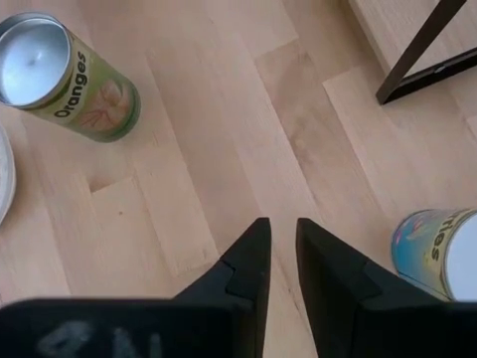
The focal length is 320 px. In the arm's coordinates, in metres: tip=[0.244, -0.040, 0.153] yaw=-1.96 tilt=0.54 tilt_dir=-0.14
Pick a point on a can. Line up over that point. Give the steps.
Can: pixel (47, 76)
Going straight down, the gripper lands at: (298, 234)
Error right in the image: about -0.162 m
Error up in the image: about 0.103 m
Image right, in the arm's axes = (cos(yaw), sin(yaw)) = (cos(-1.96), sin(-1.96)) = (-0.379, -0.925)
Image up, in the arm's axes = (-sin(yaw), cos(yaw)) = (0.925, -0.379)
Move = error right * image right + error up * image up = -0.162 * (-0.379, -0.925) + 0.103 * (0.925, -0.379) = (0.157, 0.111) m
Goal = tip + move = (0.244, -0.040) + (0.157, 0.111) = (0.401, 0.071) m
Length of the move = sqrt(0.157^2 + 0.111^2) = 0.192 m
Already lined up (within 0.02 m)? 0.192 >= 0.02, so no
